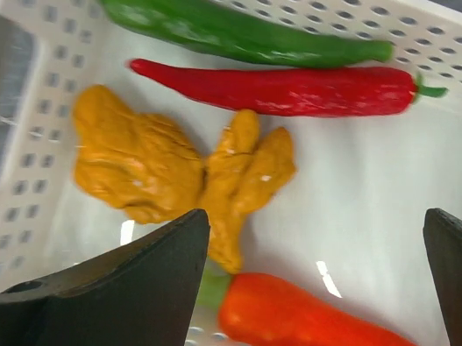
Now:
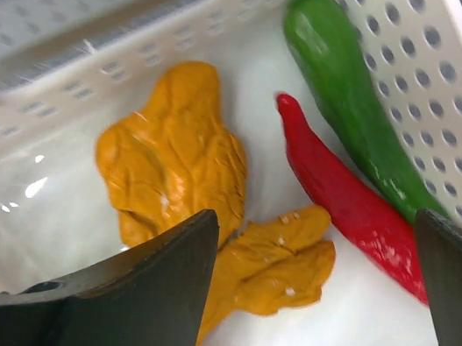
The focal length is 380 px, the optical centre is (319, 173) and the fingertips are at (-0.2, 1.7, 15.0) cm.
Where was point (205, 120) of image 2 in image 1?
[118, 118]
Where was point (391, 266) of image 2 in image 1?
[328, 108]
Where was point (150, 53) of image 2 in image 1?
[54, 107]
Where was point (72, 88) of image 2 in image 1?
[32, 162]
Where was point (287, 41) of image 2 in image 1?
[127, 27]
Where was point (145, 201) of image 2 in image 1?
[127, 191]
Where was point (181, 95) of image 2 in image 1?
[89, 116]
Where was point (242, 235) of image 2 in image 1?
[209, 168]
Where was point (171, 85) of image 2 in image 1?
[80, 115]
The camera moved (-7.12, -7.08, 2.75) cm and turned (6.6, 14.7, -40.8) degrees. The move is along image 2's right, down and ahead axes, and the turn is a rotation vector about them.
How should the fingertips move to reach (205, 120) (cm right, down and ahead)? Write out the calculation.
Match in image 1: (118, 118)
Lens distortion: small
Without the rotation = (118, 118) rotated by (-6.6, -14.7, 40.8) degrees = (77, -15)
Disparity in y = -15 − 120 = -135 px
Pixels from centre = -15 − 173 = -188 px
Depth = (focal length × move down − pixels from centre × move ahead) / disparity = (380 × (-7.08) − (-188) × 2.75) / (-135) = (-2690.4 − (-517)) / (-135) = -2173.4 / (-135) = 16.1 cm
Right of the camera = (x − centre x) × depth / focal length = (205 − 319) × 16.1 / 380 = -4.8 cm
Down from the camera = (y − centre y) × depth / focal length = (120 − 173) × 16.1 / 380 = -2.2 cm
Offset = (right, down, depth) − fingertips = (-4.8, -2.2, 16.1) − (-0.2, 1.7, 15.0) = (-4.6, -3.9, 1.1) cm
Is that point where the fingertips would close? no
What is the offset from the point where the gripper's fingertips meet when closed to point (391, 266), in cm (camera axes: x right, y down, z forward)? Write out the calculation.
Match in image 1: (328, 108)
Lens distortion: small
Without the rotation = (328, 108) rotated by (-6.6, -14.7, 40.8) degrees = (263, 137)
Disparity in y = 137 − 266 = -129 px
Pixels from centre = 137 − 173 = -36 px
Depth = (focal length × move down − pixels from centre × move ahead) / disparity = (380 × (-7.08) − (-36) × 2.75) / (-129) = (-2690.4 − (-99)) / (-129) = -2591.4 / (-129) = 20.1 cm
Right of the camera = (x − centre x) × depth / focal length = (391 − 319) × 20.1 / 380 = 3.8 cm
Down from the camera = (y − centre y) × depth / focal length = (266 − 173) × 20.1 / 380 = 4.9 cm
Offset = (right, down, depth) − fingertips = (3.8, 4.9, 20.1) − (-0.2, 1.7, 15.0) = (4.0, 3.2, 5.1) cm
Is that point where the fingertips would close? no
